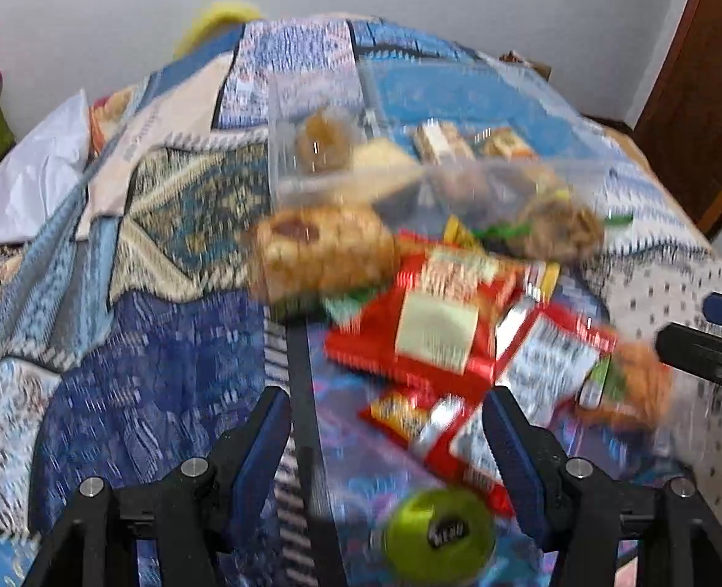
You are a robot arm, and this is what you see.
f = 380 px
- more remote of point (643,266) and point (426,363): Point (643,266)
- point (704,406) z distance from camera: 0.17 m
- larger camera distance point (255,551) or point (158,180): Point (158,180)
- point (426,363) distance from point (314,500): 0.08 m
